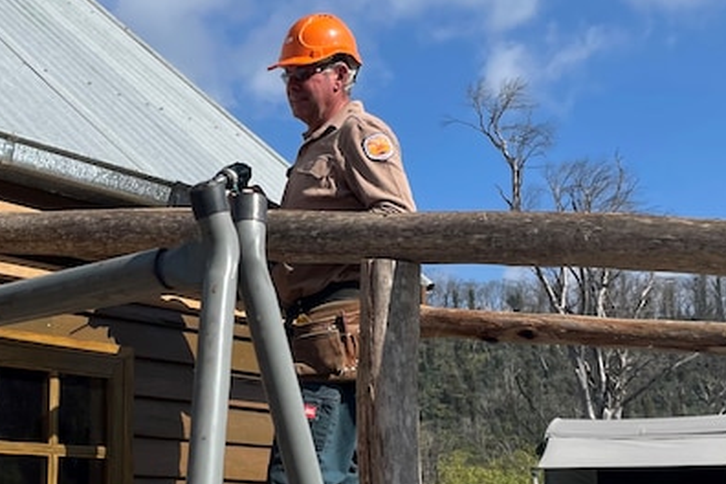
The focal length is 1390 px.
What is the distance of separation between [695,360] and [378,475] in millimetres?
40108

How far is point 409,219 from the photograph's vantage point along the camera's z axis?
10.7 feet

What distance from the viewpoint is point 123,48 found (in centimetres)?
768

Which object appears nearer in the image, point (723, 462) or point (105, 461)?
point (105, 461)

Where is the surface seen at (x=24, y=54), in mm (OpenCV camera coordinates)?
(-1521, -843, 6163)

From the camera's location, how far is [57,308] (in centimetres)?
268

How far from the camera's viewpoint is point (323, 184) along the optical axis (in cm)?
444

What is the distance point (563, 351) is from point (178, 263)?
35072 mm

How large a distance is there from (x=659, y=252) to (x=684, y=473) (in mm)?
13495

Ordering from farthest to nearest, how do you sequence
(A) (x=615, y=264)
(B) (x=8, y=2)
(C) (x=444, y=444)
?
(C) (x=444, y=444)
(B) (x=8, y=2)
(A) (x=615, y=264)

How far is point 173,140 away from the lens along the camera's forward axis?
6.33 meters

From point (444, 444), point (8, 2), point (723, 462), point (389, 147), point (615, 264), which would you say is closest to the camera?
point (615, 264)

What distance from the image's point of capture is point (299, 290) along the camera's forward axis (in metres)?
4.47

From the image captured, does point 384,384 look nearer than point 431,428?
Yes

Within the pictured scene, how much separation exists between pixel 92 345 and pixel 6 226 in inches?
49.5

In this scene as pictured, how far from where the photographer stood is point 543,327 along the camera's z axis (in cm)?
559

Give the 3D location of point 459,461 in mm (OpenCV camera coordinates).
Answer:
(1672, 3810, 24541)

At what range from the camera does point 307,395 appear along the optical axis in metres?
4.29

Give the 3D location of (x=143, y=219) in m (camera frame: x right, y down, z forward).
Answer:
(-0.61, -0.06, 3.86)

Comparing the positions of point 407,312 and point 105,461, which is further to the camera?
point 105,461

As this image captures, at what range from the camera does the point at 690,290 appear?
44.9m

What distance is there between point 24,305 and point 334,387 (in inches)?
69.2

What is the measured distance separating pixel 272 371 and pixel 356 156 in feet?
6.57
